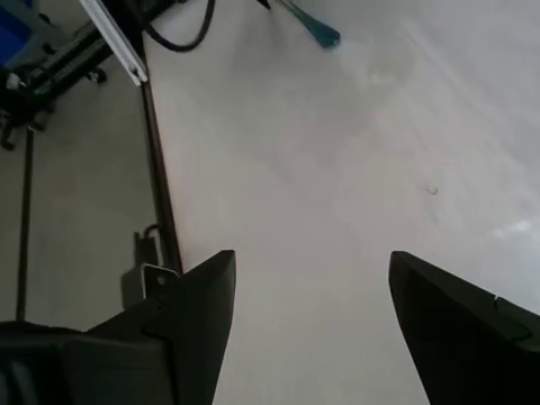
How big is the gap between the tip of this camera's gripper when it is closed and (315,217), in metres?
0.204

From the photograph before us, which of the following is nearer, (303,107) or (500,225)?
(500,225)

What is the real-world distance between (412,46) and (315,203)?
168 mm

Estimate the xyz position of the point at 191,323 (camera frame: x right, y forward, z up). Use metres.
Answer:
(-0.015, 0.068, -0.023)

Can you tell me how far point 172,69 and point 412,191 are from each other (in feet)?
1.189

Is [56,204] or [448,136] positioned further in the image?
[56,204]

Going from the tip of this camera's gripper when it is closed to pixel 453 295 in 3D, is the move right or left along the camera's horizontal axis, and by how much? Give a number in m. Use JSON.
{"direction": "right", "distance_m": 0.024}

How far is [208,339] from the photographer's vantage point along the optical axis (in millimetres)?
78

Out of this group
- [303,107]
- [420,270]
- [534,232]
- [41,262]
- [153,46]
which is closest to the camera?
[420,270]

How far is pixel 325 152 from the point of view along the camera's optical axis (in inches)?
12.98

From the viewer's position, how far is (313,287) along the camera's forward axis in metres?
0.290

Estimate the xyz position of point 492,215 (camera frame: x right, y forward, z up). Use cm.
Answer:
(15.5, 24.7, -0.9)

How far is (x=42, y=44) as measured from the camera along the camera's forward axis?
2.132m

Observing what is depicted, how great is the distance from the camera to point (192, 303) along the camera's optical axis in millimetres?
72

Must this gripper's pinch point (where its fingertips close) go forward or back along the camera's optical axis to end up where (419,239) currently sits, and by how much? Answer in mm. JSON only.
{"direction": "forward", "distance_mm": 156}

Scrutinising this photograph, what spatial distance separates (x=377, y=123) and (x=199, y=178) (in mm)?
191

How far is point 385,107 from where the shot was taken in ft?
1.041

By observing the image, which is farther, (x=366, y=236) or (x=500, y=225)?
(x=366, y=236)

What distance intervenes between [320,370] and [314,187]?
149 millimetres

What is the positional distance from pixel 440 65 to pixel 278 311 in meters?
0.248

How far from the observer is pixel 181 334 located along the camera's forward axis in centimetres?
6.4

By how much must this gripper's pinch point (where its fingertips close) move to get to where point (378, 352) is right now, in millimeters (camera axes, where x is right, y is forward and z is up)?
(62, 142, -86)

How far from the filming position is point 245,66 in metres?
0.423

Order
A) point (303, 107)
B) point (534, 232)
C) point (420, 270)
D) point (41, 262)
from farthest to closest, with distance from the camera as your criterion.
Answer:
point (41, 262)
point (303, 107)
point (534, 232)
point (420, 270)

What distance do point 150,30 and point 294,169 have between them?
0.362m

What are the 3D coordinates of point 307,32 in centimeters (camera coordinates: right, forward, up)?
(4.1, 39.5, 18.6)

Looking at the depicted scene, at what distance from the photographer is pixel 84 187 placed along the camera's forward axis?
6.418ft
